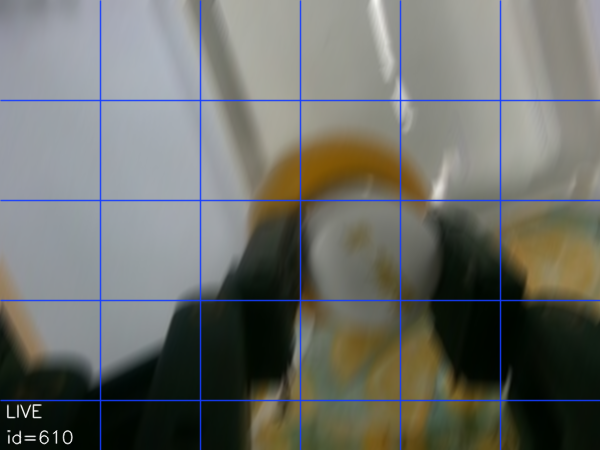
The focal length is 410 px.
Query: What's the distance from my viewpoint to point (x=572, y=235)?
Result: about 0.20 meters
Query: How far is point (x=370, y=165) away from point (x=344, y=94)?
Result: about 0.12 meters
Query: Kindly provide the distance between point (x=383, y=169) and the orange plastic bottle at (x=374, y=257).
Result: about 0.05 meters
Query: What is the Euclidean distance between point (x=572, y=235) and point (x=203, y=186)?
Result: about 0.20 meters
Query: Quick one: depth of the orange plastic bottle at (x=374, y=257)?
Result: about 0.09 meters
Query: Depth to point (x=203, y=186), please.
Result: about 0.24 meters
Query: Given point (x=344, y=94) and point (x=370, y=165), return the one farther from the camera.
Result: point (x=344, y=94)
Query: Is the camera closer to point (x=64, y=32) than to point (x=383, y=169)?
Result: nope
